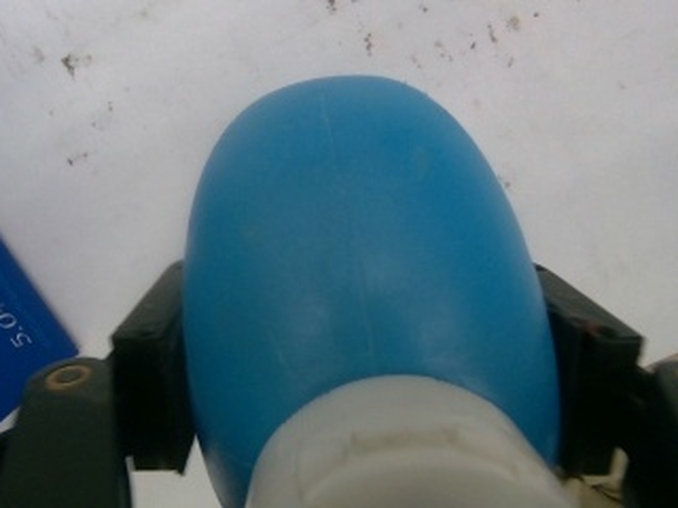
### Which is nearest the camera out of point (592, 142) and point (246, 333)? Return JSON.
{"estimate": "point (246, 333)"}

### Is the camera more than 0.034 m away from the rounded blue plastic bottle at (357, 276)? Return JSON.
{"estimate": true}

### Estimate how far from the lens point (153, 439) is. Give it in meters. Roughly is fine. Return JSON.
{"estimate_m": 0.08}

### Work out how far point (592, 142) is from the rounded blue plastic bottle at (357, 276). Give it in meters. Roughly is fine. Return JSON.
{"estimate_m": 0.20}

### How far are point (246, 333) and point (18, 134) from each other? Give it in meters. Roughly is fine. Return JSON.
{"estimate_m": 0.18}

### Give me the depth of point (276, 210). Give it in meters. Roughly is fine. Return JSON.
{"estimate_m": 0.08}

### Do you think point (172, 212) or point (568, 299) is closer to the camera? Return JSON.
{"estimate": "point (568, 299)"}

